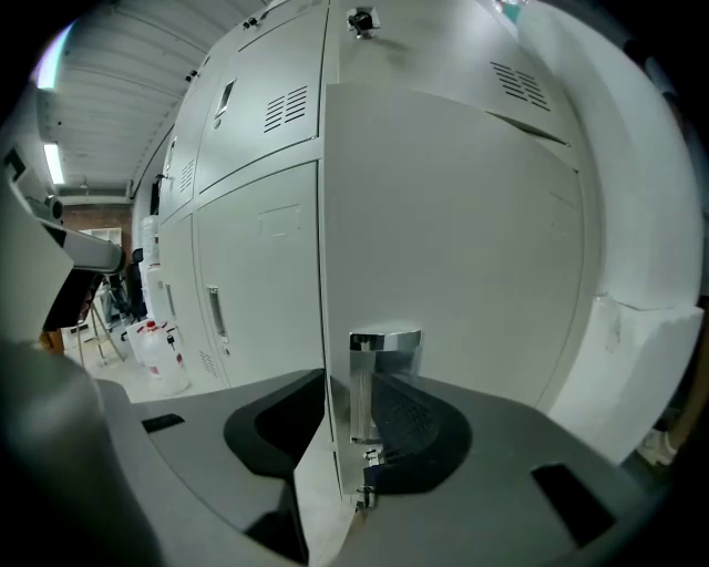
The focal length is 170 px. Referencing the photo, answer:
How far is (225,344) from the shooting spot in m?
0.266

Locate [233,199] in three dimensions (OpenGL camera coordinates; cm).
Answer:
(-16.9, 12.5, -19.6)

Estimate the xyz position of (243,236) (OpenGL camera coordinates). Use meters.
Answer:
(-0.146, 0.069, -0.200)

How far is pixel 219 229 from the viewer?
0.215 meters

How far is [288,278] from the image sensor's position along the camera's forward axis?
188mm

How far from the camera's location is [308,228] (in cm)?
16.9

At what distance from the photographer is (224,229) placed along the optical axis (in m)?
0.211

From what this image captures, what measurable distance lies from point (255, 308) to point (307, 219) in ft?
0.469

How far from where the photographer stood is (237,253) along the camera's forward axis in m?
0.209

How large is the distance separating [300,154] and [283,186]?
0.042 meters

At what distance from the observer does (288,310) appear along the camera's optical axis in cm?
19.7

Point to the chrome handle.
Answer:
(362,390)

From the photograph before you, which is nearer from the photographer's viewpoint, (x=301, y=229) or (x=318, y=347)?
(x=301, y=229)

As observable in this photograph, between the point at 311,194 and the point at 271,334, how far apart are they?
0.186 m

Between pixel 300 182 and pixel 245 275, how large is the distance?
5.65 inches

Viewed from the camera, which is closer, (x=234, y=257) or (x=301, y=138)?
(x=301, y=138)

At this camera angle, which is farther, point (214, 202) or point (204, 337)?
point (204, 337)

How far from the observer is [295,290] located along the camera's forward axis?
0.189 metres
